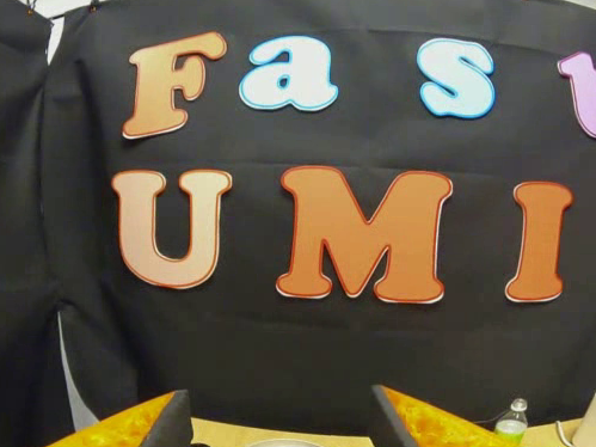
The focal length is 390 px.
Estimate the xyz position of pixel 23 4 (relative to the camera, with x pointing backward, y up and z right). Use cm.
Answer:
(-74.7, 77.1, -81.8)

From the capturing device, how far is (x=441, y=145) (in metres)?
0.770

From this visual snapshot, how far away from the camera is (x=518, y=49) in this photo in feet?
2.454

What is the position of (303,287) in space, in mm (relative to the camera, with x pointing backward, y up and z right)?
(-801, -154, 13)

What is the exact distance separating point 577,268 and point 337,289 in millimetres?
588

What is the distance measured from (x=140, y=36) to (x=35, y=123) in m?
0.419

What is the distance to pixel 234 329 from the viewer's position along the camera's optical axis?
0.835 m

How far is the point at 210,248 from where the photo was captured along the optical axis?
0.833 meters

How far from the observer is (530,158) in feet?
2.452

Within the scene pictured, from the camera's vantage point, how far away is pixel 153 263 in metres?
0.864

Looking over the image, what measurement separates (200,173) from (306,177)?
0.787 feet

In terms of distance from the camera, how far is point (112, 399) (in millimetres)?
976

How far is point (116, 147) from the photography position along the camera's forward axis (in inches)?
34.50

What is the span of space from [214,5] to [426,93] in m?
0.616

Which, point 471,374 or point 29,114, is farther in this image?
point 29,114

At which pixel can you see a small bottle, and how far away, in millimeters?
(512, 420), 516 millimeters

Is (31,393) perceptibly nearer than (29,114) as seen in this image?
Yes
